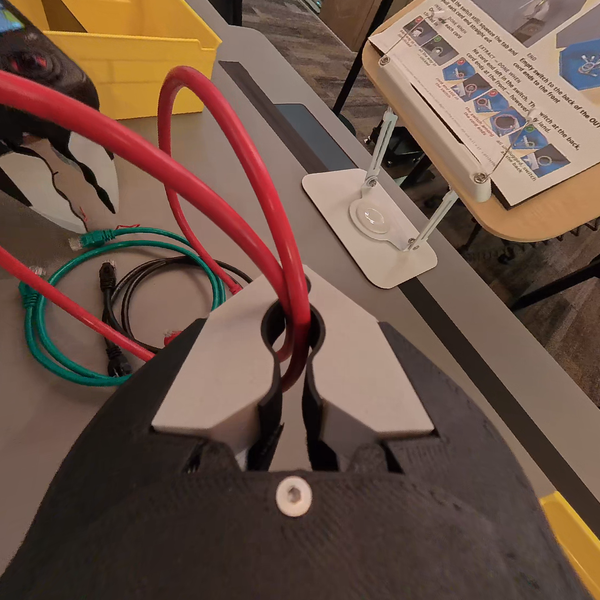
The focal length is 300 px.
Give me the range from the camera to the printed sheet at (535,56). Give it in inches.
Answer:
Depth: 12.0 in.
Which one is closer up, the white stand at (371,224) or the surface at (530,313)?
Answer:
The white stand at (371,224), it seems.
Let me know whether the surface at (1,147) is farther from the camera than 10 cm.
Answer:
yes
